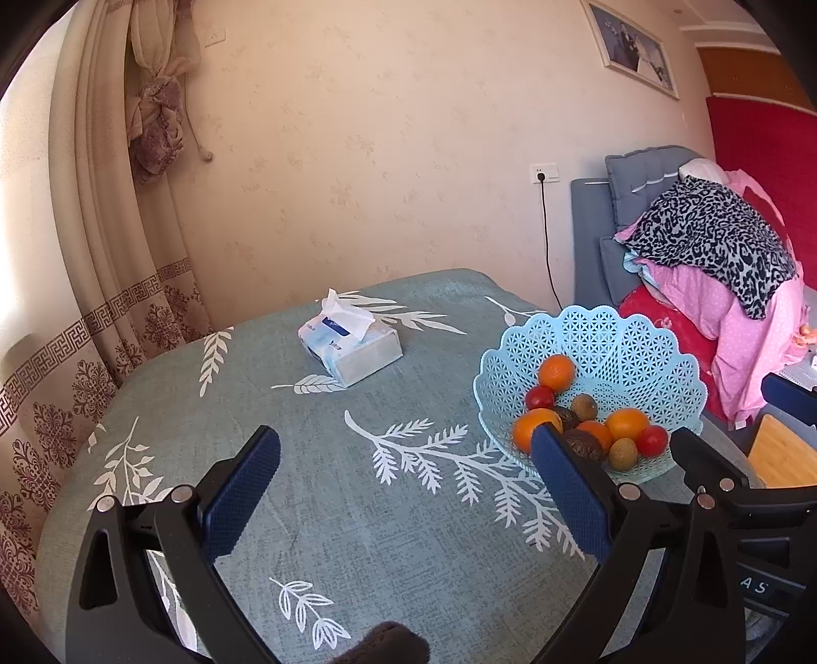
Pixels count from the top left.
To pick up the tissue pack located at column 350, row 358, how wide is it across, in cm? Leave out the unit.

8.4

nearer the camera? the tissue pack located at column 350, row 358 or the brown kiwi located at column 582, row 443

brown kiwi

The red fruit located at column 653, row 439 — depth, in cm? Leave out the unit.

17.3

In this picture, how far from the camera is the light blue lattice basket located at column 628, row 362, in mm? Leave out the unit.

270

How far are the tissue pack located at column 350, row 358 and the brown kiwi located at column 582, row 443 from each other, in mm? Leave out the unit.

262

